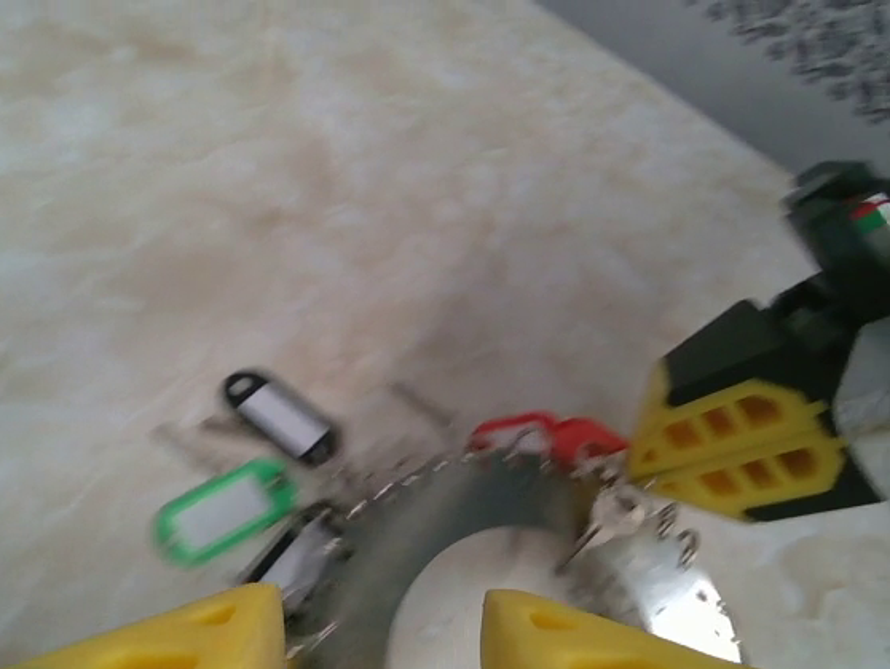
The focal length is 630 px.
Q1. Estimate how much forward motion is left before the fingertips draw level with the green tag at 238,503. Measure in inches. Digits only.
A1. 4.0

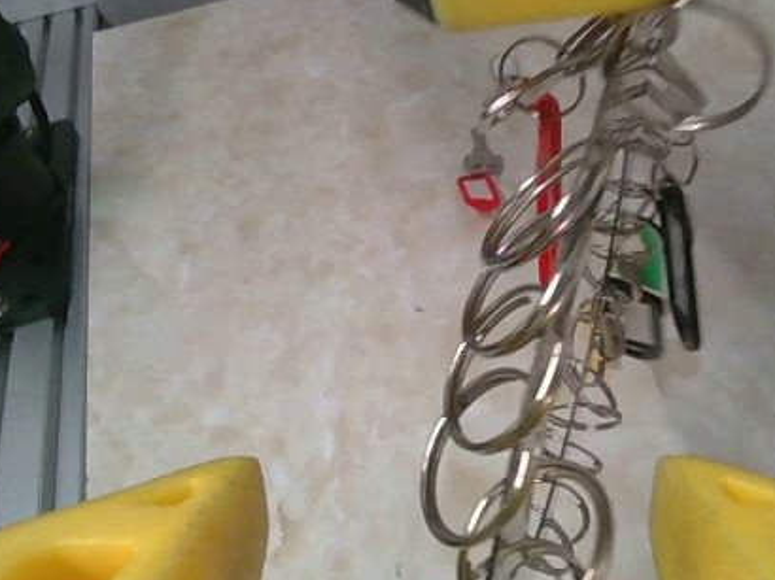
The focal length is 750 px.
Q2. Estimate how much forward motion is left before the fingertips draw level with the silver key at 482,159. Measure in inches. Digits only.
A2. 15.0

